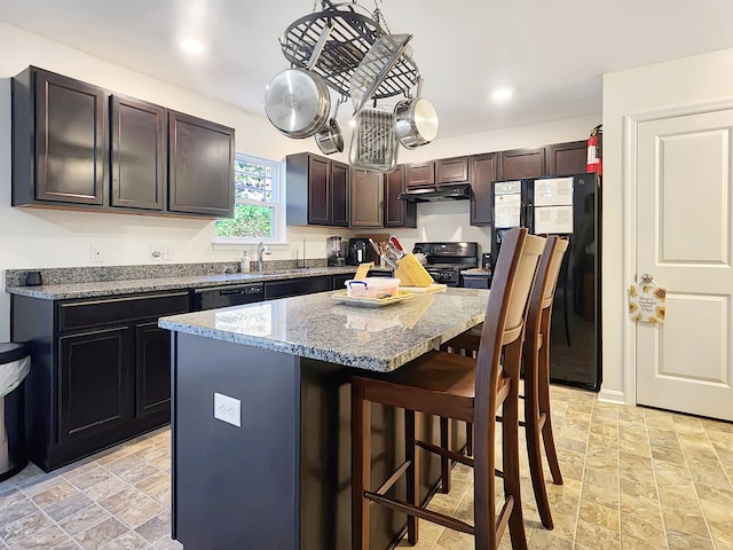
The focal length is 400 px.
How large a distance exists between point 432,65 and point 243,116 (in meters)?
1.96

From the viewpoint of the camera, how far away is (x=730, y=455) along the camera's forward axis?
2307mm

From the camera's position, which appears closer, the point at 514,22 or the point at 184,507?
the point at 184,507

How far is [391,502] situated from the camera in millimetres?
1248

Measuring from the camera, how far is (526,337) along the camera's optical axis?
5.81ft

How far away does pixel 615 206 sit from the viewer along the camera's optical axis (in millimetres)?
3084

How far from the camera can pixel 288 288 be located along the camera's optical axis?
358cm

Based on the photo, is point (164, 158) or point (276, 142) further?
point (276, 142)

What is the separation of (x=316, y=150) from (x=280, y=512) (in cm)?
426

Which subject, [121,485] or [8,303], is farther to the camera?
[8,303]

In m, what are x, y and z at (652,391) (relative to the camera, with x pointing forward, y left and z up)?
(3.01, -2.14, -0.87)

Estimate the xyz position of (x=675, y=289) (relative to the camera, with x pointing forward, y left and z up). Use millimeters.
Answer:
(2908, -2241, -104)

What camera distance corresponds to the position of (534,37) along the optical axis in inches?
102

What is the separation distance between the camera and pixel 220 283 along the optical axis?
115 inches

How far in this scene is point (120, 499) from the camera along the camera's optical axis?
1922mm

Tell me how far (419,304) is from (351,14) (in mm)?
1181

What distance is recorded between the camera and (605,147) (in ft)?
10.2

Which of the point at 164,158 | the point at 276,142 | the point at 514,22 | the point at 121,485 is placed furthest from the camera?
the point at 276,142

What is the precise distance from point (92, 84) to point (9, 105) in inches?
19.7

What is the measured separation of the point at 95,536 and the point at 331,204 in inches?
141

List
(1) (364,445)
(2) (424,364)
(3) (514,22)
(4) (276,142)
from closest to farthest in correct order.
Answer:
(1) (364,445)
(2) (424,364)
(3) (514,22)
(4) (276,142)

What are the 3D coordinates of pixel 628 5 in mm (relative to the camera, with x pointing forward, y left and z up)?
(2250, -1470, 1515)

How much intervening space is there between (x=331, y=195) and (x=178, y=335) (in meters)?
3.35
